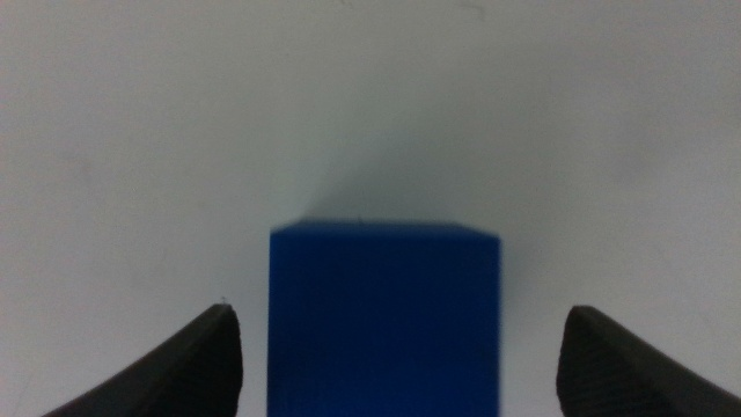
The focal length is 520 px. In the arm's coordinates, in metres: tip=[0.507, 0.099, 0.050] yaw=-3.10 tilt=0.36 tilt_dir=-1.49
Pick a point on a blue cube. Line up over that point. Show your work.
Blue cube: pixel (384, 319)
Spot straight below the gripper: (399, 341)
Offset right in the image ≈ -0.004 m
Offset up in the image ≈ 0.005 m
Image right, in the arm's axes = (cos(yaw), sin(yaw)) = (cos(-3.10), sin(-3.10)) = (-0.999, -0.042)
Image up, in the arm's axes = (-sin(yaw), cos(yaw)) = (0.042, -0.999)
Move = offset right × image right + offset up × image up = -0.004 × (-0.999, -0.042) + 0.005 × (0.042, -0.999) = (0.004, -0.005) m
New position = tip + move = (0.507, 0.099) + (0.004, -0.005) = (0.511, 0.094) m
Length of the move = √(0.004² + (-0.005)²) = 0.006 m
Lined up before moving (within 0.02 m)? 0.006 < 0.02, so yes
